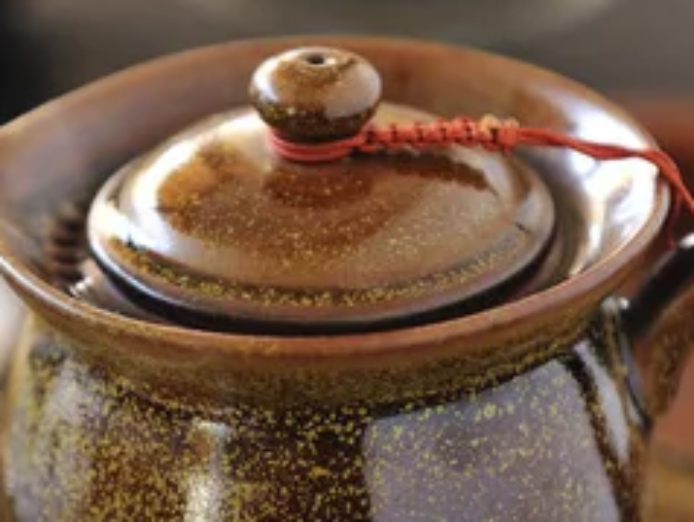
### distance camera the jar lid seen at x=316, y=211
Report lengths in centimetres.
It's about 49.1 cm away.

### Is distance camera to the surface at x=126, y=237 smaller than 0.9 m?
yes

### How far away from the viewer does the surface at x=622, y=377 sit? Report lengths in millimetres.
Somewhere near 511 mm.

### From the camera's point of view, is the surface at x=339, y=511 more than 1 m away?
no

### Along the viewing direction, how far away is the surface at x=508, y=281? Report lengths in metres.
0.490 m from the camera.

